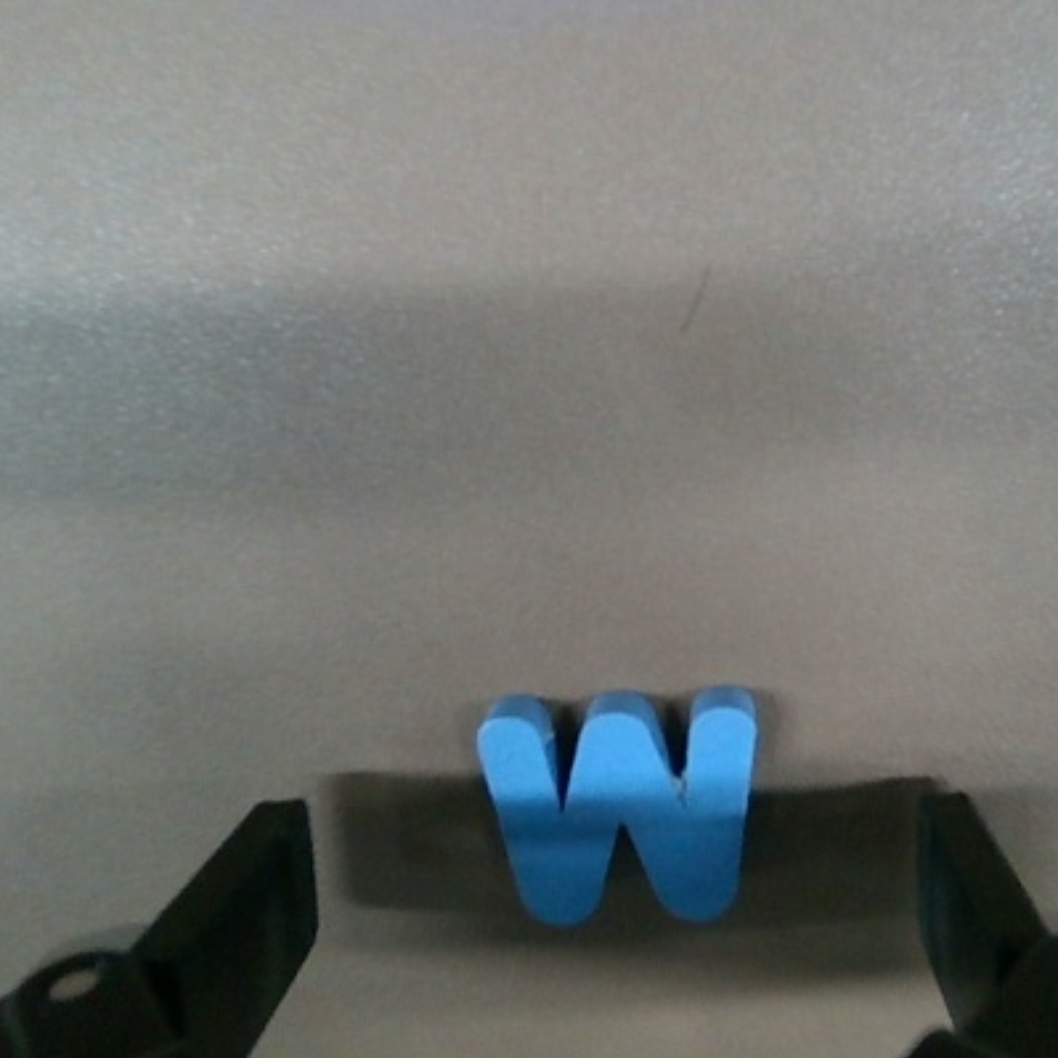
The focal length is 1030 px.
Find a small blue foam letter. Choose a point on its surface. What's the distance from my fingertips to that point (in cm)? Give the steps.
Where the fingertips would meet: at (616, 810), depth ≈ 16.4 cm
Small blue foam letter: at (682, 823), depth ≈ 14.2 cm
Ahead = object depth − fingertip depth = 14.2 − 16.4 = -2.2 cm
Right of the fingertips ≈ 1.1 cm
Down from the fingertips ≈ -0.6 cm
Distance = √(ahead² + right² + down²) = √((-2.2)² + 1.1² + (-0.6)²) = 2.5 cm
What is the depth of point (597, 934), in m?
0.15
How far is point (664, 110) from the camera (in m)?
0.14
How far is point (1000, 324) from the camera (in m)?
0.14
